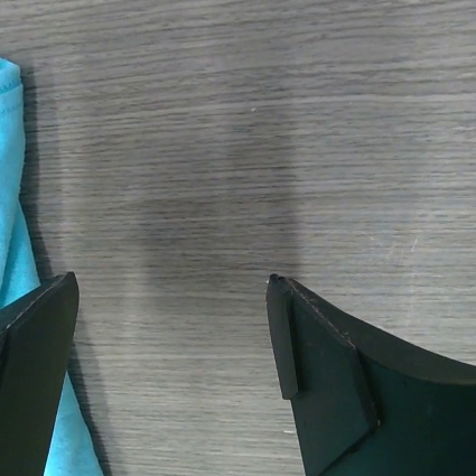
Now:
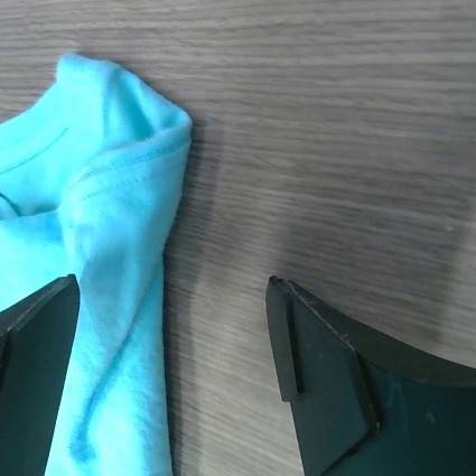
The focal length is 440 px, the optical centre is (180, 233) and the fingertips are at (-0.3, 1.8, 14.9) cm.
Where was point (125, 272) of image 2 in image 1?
out of view
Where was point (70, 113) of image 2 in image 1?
out of view
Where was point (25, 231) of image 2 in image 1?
out of view
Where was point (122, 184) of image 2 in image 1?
out of view
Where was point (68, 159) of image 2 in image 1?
out of view
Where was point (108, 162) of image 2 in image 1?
out of view
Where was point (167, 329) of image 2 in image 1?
[44, 276]
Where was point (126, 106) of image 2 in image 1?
out of view
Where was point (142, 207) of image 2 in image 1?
out of view
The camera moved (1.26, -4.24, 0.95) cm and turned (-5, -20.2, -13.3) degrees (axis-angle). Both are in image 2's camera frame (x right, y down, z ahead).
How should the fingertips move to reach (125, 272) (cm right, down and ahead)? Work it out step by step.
In image 1: out of view, so can't triangulate
Depth by eye ≈ 15.9 cm
Right of the camera = (x - centre x) · depth / focal length = (125 - 180) · 15.9 / 440 = -2.0 cm
Down from the camera = (y - centre y) · depth / focal length = (272 - 233) · 15.9 / 440 = 1.4 cm
From the fingertips = (right, down, depth) - fingertips = (-2.0, 1.4, 15.9) - (-0.3, 1.8, 14.9) = (-1.7, -0.4, 1.0) cm
If I closed now, would that point be between the fingertips? maybe
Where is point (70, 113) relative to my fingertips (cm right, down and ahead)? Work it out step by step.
In image 1: out of view, so can't triangulate
Depth by eye ≈ 18.1 cm
Right of the camera = (x - centre x) · depth / focal length = (70 - 180) · 18.1 / 440 = -4.5 cm
Down from the camera = (y - centre y) · depth / focal length = (113 - 233) · 18.1 / 440 = -4.9 cm
From the fingertips = (right, down, depth) - fingertips = (-4.5, -4.9, 18.1) - (-0.3, 1.8, 14.9) = (-4.2, -6.7, 3.2) cm
If I closed now, would that point be between the fingertips? no
